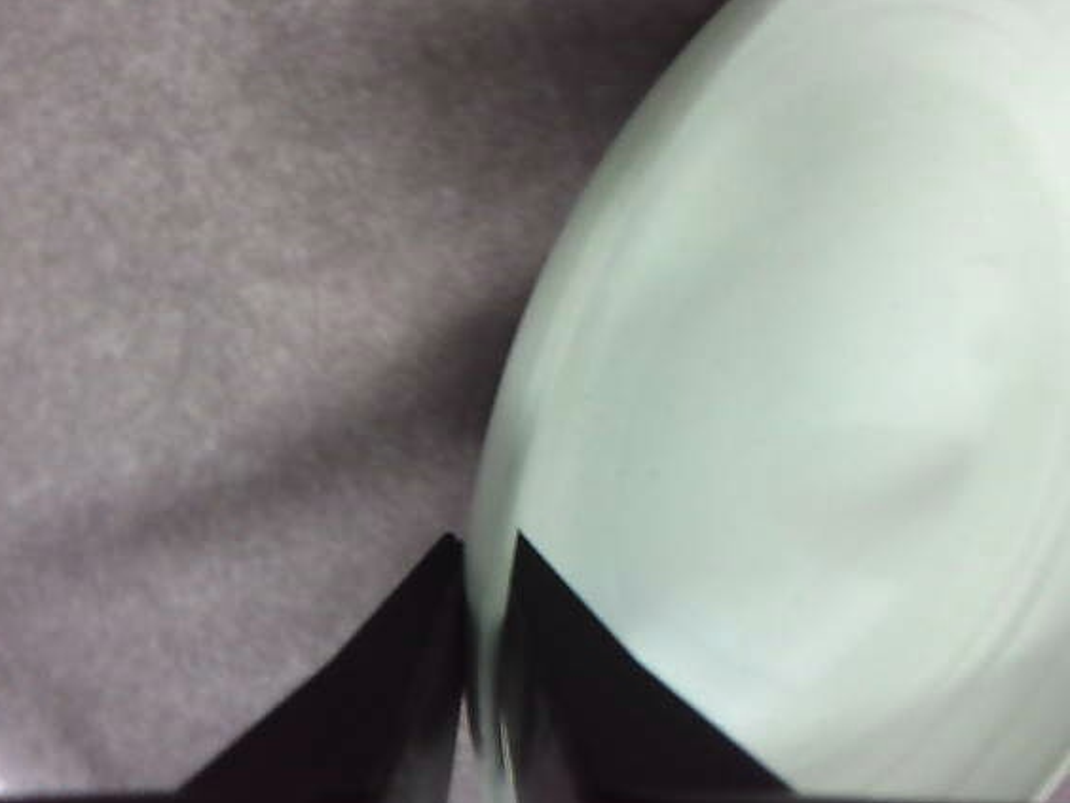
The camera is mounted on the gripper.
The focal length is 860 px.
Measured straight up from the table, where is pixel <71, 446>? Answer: 0 centimeters
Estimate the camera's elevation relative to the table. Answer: 14 centimeters
